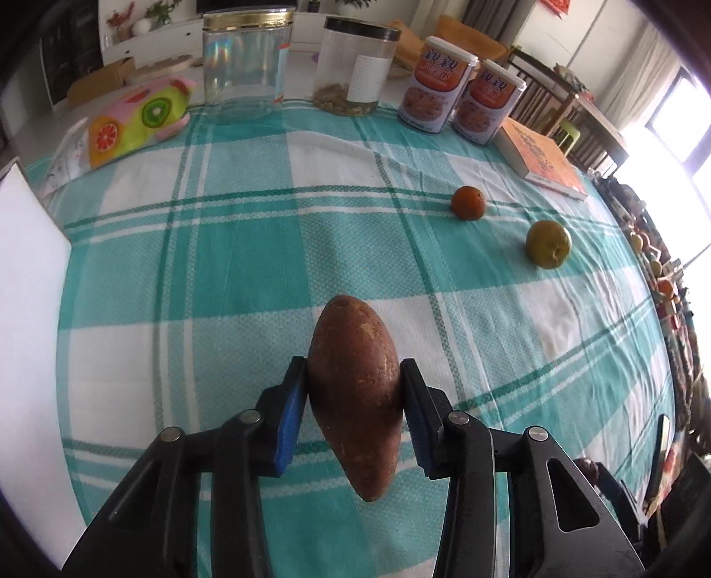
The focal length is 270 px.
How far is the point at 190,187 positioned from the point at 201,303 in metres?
0.103

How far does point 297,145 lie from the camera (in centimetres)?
22.2

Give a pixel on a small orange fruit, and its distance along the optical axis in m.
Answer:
(468, 202), 0.212 m

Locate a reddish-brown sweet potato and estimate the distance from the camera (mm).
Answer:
[356, 391], 98 mm

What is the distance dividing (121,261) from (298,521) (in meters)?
0.198

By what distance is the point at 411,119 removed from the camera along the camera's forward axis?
0.278 metres

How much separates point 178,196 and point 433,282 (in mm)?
204

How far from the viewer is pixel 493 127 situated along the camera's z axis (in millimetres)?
283

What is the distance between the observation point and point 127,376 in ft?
0.377

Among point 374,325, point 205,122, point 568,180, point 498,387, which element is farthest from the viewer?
point 568,180

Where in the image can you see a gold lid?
(248, 20)

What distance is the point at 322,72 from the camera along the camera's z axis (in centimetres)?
23.2

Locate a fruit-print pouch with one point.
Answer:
(138,120)

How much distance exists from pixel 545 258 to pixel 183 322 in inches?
11.59

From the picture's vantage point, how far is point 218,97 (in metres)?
0.207

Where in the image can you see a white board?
[27,311]

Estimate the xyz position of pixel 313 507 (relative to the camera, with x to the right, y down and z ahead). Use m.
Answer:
(-0.020, 0.112, 0.111)

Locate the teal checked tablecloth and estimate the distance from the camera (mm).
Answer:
[231, 249], 165 mm

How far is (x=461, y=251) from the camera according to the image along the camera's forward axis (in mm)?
208

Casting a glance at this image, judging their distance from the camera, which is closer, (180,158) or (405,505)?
(405,505)

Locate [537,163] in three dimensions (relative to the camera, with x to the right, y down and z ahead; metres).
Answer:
(0.273, -0.192, 0.301)

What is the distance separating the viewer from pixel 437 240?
0.678ft

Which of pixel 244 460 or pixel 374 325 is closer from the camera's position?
pixel 244 460
